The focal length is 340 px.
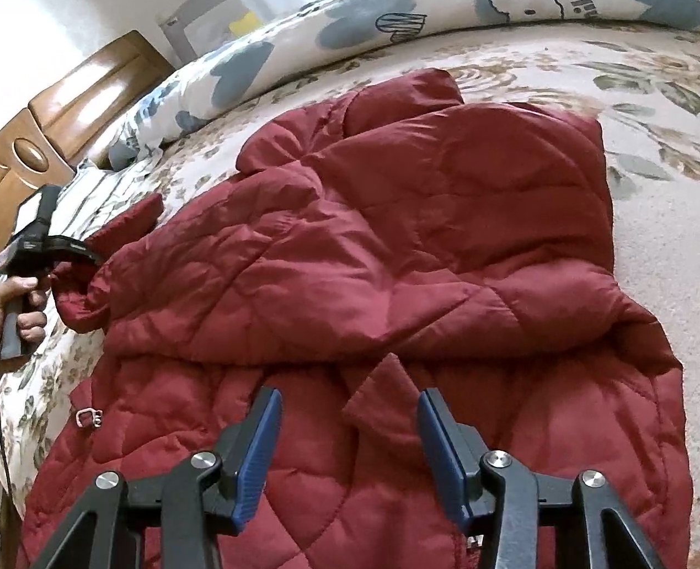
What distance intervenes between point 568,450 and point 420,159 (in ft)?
0.57

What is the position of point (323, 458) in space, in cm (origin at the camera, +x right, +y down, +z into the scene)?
(-1.2, 8.0, 14.2)

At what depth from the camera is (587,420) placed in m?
0.10

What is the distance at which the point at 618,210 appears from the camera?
0.19 metres

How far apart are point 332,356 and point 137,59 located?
184.5 centimetres

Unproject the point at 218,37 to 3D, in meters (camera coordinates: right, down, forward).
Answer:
(-0.626, -1.217, 1.248)

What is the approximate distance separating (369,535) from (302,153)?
13.00 inches

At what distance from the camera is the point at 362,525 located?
11.5 centimetres

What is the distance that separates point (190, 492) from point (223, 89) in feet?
3.07

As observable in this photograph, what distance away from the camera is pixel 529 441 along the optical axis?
11.3 cm

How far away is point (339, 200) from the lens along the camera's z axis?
21.8 cm

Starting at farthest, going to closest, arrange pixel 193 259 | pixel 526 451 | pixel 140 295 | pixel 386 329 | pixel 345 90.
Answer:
pixel 345 90
pixel 140 295
pixel 193 259
pixel 386 329
pixel 526 451

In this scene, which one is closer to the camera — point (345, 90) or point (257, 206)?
point (257, 206)

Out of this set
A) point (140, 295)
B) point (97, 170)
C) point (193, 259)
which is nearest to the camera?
point (193, 259)

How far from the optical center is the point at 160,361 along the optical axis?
230 mm

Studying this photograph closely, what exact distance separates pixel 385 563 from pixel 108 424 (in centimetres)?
24.8

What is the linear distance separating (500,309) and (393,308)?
2.06 inches

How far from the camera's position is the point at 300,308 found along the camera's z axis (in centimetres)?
17.7

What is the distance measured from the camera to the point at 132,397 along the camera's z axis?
222mm

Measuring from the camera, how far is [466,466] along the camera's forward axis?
7.1 cm

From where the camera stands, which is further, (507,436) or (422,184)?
(422,184)

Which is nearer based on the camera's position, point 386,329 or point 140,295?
point 386,329

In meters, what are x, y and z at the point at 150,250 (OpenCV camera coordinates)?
(-0.183, -0.034, 0.274)
